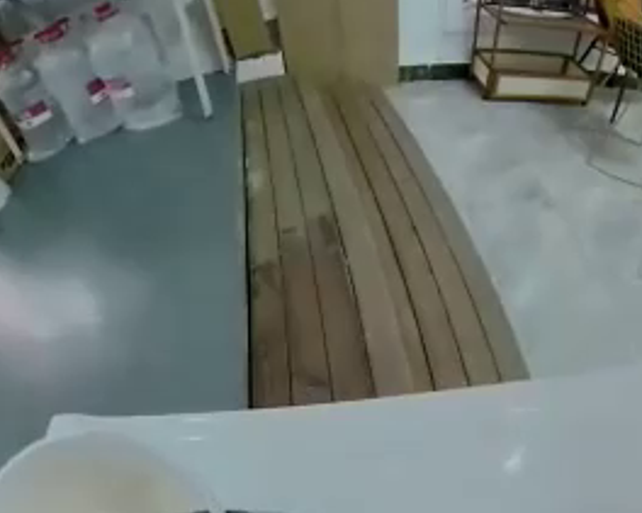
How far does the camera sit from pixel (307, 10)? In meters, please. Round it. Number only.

1.8

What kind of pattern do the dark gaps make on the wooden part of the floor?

Long lines between planks

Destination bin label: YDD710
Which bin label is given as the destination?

The destination bin label is YDD710.

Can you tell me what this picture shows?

It looks down past a white surface in the foreground to a floor with a strip of wooden planks between a blue-grey area and a pale grey area, with large clear bottles at the upper left and a small rack at the upper right.

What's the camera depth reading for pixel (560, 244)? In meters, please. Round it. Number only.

1.3

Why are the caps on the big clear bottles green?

They're red, not green.

